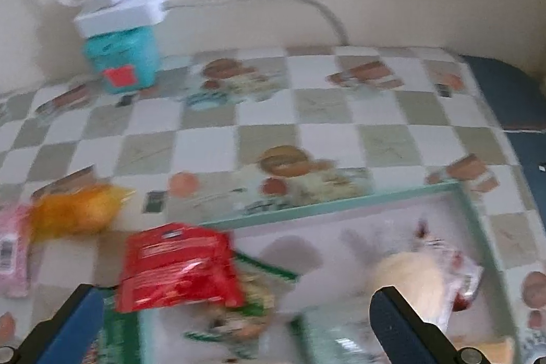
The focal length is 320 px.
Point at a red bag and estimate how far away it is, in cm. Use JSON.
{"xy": [174, 264], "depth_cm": 21.1}
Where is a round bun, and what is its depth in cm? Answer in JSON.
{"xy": [415, 276], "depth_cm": 18.1}
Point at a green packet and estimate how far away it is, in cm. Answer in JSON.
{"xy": [339, 349], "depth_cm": 19.2}
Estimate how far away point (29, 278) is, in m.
0.273
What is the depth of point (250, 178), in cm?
30.8
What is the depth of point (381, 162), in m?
0.303
